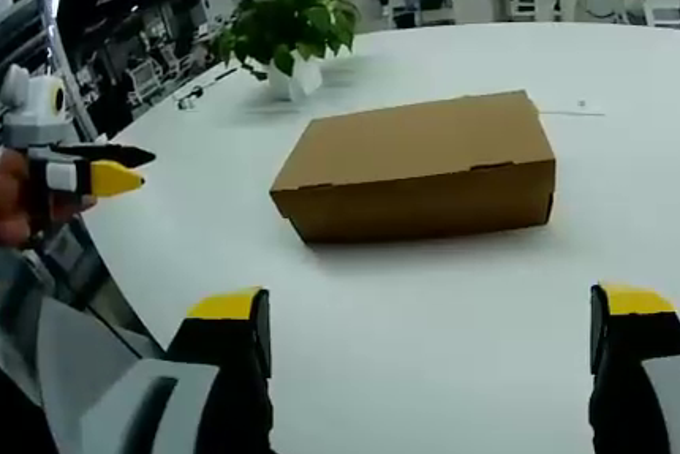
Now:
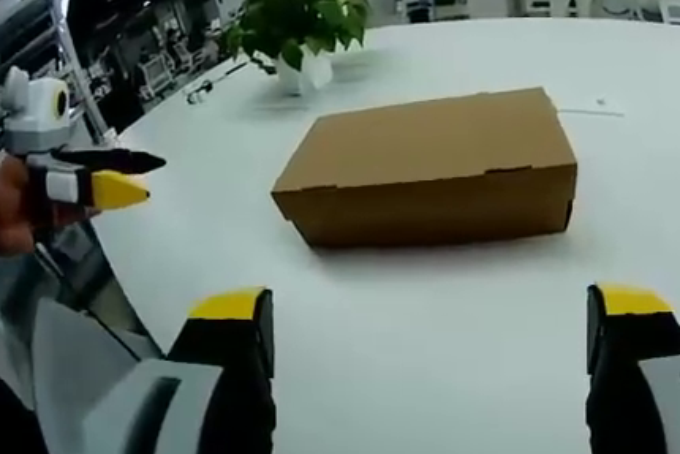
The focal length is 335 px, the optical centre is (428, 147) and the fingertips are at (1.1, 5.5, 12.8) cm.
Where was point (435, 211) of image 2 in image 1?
[425, 206]
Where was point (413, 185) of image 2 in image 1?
[403, 182]
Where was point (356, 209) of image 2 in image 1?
[350, 206]
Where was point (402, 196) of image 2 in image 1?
[393, 193]
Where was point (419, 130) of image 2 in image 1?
[409, 131]
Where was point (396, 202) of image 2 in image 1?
[388, 198]
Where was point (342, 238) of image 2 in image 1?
[337, 233]
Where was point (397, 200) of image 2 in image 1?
[389, 196]
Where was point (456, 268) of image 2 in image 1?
[445, 260]
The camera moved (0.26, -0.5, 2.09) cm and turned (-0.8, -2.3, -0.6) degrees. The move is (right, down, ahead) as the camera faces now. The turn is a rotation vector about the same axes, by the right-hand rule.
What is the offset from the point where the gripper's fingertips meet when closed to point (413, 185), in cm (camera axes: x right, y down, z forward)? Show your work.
Match in image 1: (403, 182)
Lens distortion: small
Without the rotation = (403, 182) rotated by (0.8, 2.3, 0.6) degrees = (416, 177)
Disparity in y = 177 − 185 = -8 px, too small to triangulate
Estimated depth ≈ 28.7 cm
Right of the camera = (x − centre x) × depth ÷ focal length = (413 − 428) × 28.7 ÷ 335 = -1.3 cm
Down from the camera = (y − centre y) × depth ÷ focal length = (185 − 147) × 28.7 ÷ 335 = 3.3 cm
Offset = (right, down, depth) − fingertips = (-1.3, 3.3, 28.7) − (1.1, 5.5, 12.8) = (-2.4, -2.2, 15.9) cm
Between the fingers? no
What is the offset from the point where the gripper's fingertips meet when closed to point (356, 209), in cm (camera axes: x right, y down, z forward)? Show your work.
Match in image 1: (350, 206)
Lens distortion: small
Without the rotation = (350, 206) rotated by (0.8, 2.3, 0.6) degrees = (364, 200)
Disparity in y = 200 − 209 = -9 px, too small to triangulate
Estimated depth ≈ 31.2 cm
Right of the camera ≈ -6.9 cm
Down from the camera ≈ 6.0 cm
Offset = (right, down, depth) − fingertips = (-6.9, 6.0, 31.2) − (1.1, 5.5, 12.8) = (-8.0, 0.5, 18.4) cm
Between the fingers? no
